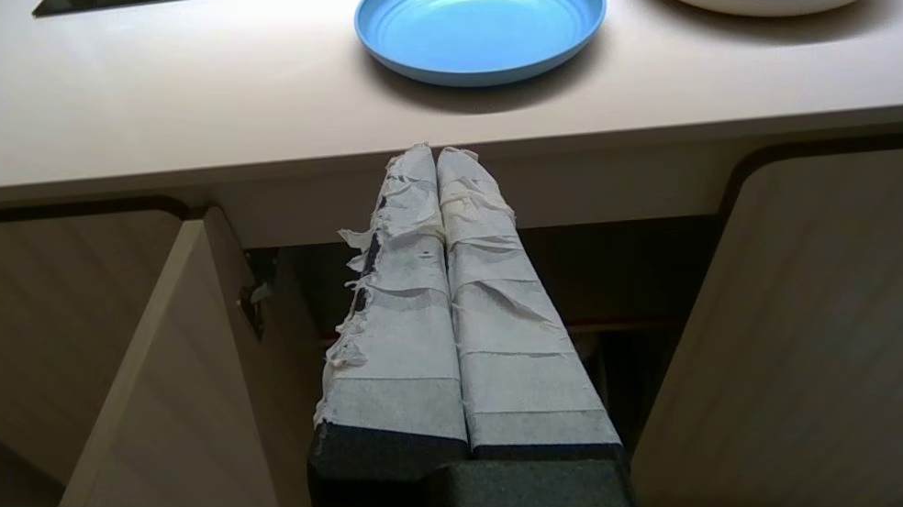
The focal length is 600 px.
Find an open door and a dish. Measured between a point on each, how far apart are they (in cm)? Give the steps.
Open door: pixel (164, 364), depth ≈ 37.9 cm
Dish: pixel (481, 16), depth ≈ 50.5 cm
Difference in the image plane ≈ 34.3 cm
Depth difference = 50.5 - 37.9 = 12.6 cm
Distance = √(difference in the image plane² + depth difference²) = √(34.3² + 12.6²) = 36.5 cm
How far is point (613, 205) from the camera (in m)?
0.45
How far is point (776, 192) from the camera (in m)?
0.43
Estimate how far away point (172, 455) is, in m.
0.39
